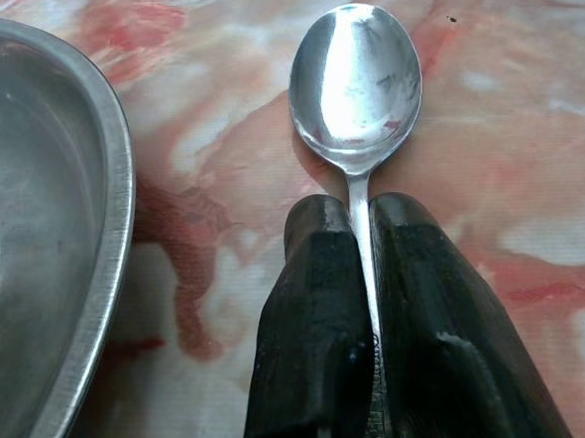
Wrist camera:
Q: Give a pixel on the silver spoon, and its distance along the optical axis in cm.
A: (355, 78), 12.8 centimetres
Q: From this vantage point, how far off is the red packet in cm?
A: not in the image
